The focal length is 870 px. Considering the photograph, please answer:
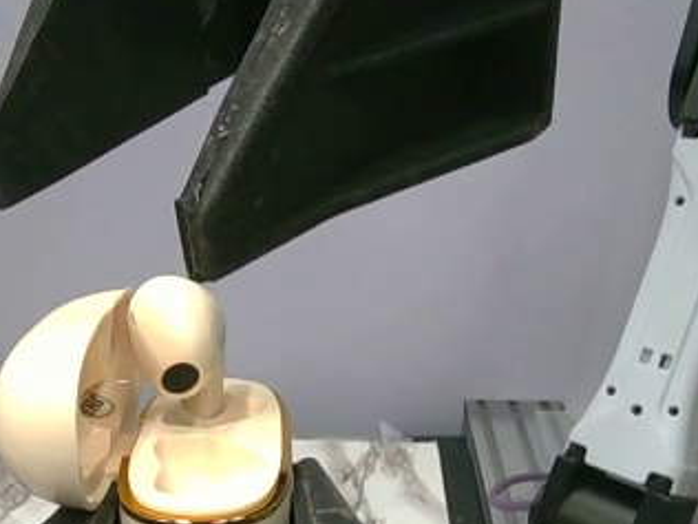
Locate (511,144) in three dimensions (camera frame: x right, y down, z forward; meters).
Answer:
(0.030, -0.022, 0.173)

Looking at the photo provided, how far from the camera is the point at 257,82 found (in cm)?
13.6

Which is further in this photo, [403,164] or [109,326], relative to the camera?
[403,164]

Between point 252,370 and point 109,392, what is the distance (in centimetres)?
70.4

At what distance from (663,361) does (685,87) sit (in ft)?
0.480

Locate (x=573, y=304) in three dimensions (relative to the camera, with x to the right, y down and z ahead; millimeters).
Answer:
(197, 39, 792)

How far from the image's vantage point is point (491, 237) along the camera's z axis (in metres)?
0.769

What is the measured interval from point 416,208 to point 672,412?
0.330 metres

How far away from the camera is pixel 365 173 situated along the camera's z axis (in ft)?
0.522

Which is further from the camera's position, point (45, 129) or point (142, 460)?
point (45, 129)

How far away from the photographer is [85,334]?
109mm

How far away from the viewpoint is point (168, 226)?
0.758m

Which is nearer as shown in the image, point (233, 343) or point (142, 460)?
point (142, 460)

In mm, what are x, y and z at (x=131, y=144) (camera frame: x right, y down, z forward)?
(-184, -98, 730)

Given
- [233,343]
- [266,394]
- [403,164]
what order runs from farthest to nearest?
[233,343]
[403,164]
[266,394]

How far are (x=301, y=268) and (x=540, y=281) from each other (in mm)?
209

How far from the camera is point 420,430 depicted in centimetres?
83.7

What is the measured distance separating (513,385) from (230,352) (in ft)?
0.872

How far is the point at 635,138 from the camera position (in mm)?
742

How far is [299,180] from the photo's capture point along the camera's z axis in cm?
14.7

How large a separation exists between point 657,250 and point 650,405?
0.276ft

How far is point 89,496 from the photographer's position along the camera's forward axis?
104mm

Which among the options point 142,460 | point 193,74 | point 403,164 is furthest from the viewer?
point 193,74
